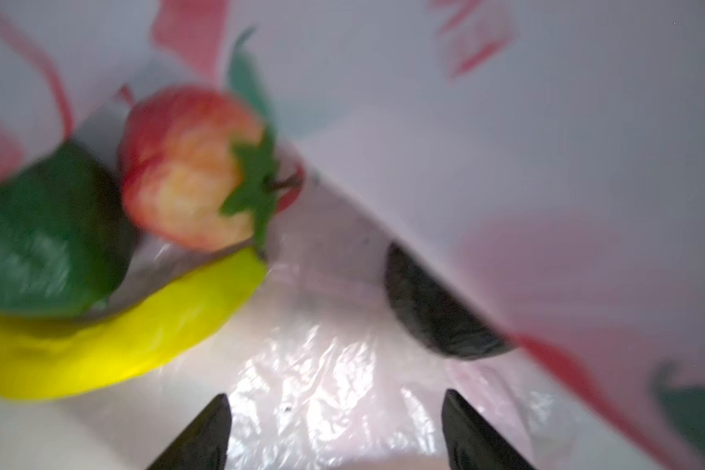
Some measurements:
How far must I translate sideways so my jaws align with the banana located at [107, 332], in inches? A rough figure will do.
4 inches to the left
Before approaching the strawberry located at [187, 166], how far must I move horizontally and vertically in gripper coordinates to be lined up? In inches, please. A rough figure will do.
2 inches to the left, then 3 inches up
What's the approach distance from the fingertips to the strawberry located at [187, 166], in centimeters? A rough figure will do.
about 3 centimeters
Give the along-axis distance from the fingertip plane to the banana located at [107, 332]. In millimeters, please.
about 23 millimeters
